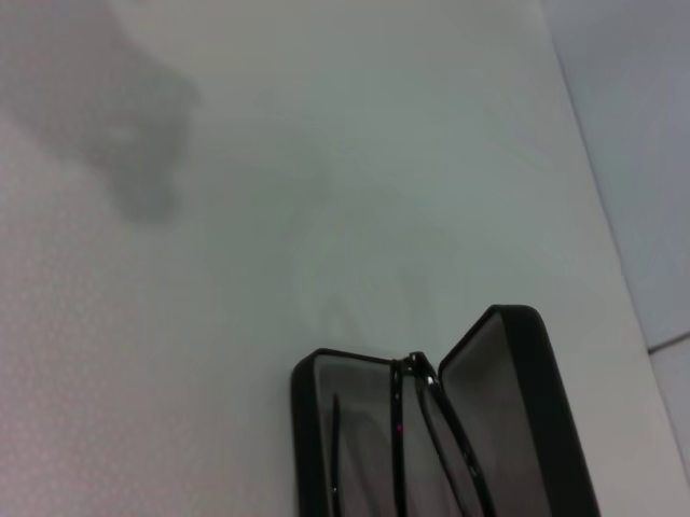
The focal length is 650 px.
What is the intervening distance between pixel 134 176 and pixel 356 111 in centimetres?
12.6

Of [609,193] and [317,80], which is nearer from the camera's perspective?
[317,80]

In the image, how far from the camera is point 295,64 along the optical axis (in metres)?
0.315

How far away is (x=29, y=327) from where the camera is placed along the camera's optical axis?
0.203 meters

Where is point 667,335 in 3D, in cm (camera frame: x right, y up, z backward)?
(20.0, -4.8, -41.8)

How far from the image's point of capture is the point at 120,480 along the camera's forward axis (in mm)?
199

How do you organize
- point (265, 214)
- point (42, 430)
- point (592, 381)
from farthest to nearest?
point (592, 381) > point (265, 214) > point (42, 430)

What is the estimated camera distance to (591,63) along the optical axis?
49.4cm

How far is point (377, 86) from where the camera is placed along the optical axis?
0.349 m

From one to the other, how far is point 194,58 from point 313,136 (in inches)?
2.40

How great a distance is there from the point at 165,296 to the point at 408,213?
131 mm

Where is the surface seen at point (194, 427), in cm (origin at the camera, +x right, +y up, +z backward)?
(-5.4, -5.7, -22.3)

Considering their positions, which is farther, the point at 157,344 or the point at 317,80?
the point at 317,80

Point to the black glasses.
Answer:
(398, 433)

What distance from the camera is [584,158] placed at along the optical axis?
1.580 ft

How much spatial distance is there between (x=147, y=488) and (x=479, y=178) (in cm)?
24.9

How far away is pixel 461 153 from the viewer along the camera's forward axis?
375mm

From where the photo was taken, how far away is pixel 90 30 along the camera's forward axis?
256mm
